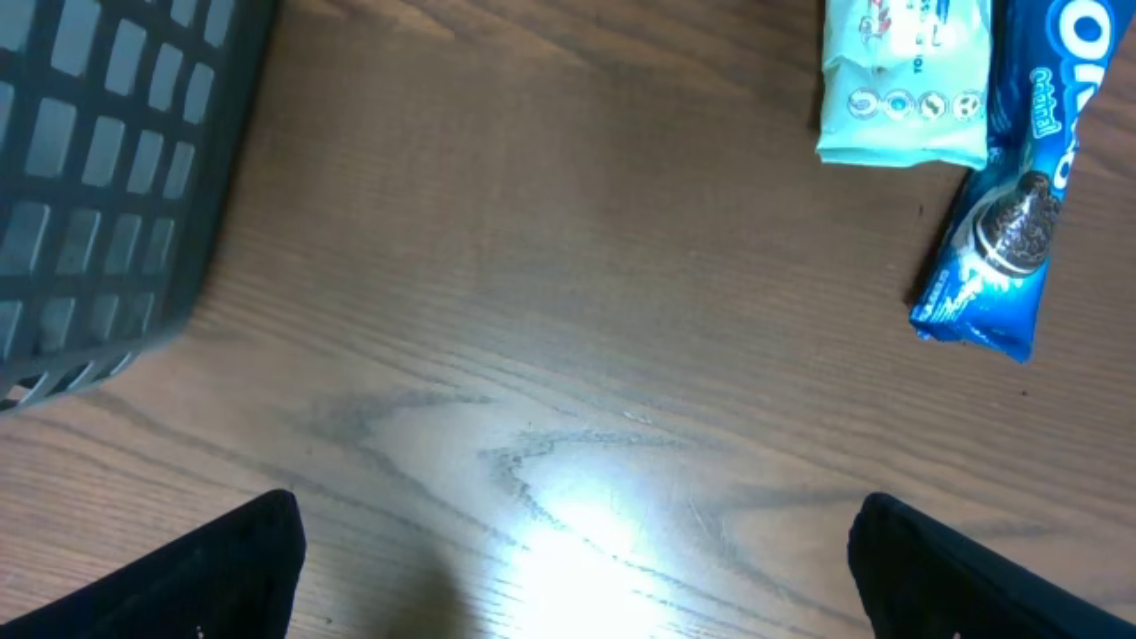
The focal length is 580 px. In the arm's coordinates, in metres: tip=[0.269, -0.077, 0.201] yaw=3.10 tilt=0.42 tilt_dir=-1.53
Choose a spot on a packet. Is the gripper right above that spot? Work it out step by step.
Packet: pixel (906, 68)
Going straight down, the gripper lands at: (584, 369)
Error right in the picture ~ 0.145 m
Error up in the picture ~ 0.143 m
Picture right, in the arm's axes = (cos(yaw), sin(yaw)) = (cos(3.10), sin(3.10)) = (-0.999, 0.042)
Picture up, in the arm's axes = (-sin(yaw), cos(yaw)) = (-0.042, -0.999)
Move = error right * picture right + error up * picture up = 0.145 * (-0.999, 0.042) + 0.143 * (-0.042, -0.999) = (-0.151, -0.137) m
New position = tip + move = (0.269, -0.077) + (-0.151, -0.137) = (0.118, -0.214) m
Distance to move = sqrt((-0.151)**2 + (-0.137)**2) = 0.204 m
Lined up (within 0.02 m)? 0.204 >= 0.02, so no
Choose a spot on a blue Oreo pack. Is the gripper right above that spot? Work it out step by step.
Blue Oreo pack: pixel (1058, 34)
Going straight down, the gripper lands at: (584, 369)
Error right in the picture ~ 0.203 m
Error up in the picture ~ 0.152 m
Picture right, in the arm's axes = (cos(yaw), sin(yaw)) = (cos(3.10), sin(3.10)) = (-0.999, 0.042)
Picture up, in the arm's axes = (-sin(yaw), cos(yaw)) = (-0.042, -0.999)
Move = error right * picture right + error up * picture up = 0.203 * (-0.999, 0.042) + 0.152 * (-0.042, -0.999) = (-0.209, -0.143) m
New position = tip + move = (0.269, -0.077) + (-0.209, -0.143) = (0.060, -0.220) m
Distance to move = sqrt((-0.209)**2 + (-0.143)**2) = 0.253 m
Lined up (within 0.02 m)? 0.253 >= 0.02, so no
